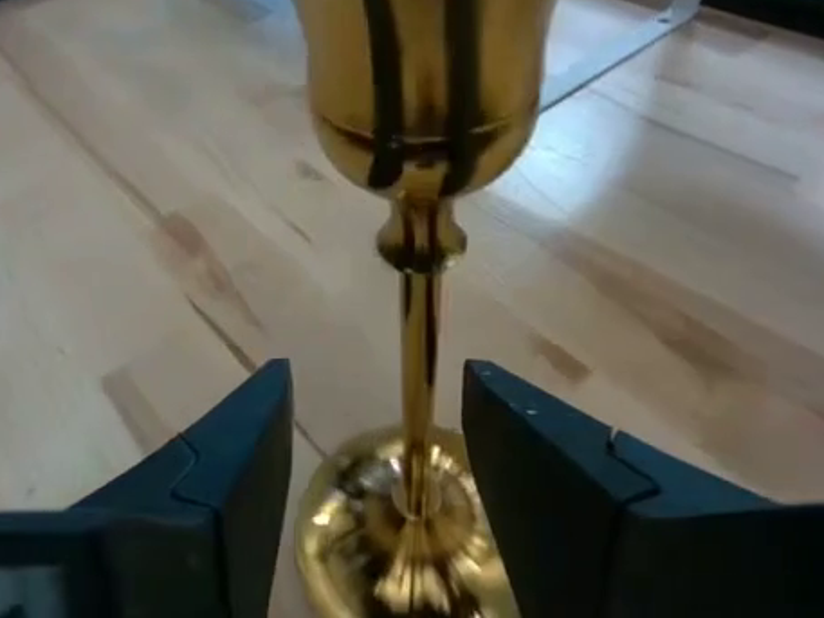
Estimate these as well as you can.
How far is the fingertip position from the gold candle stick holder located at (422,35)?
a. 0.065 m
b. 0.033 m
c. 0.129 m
a
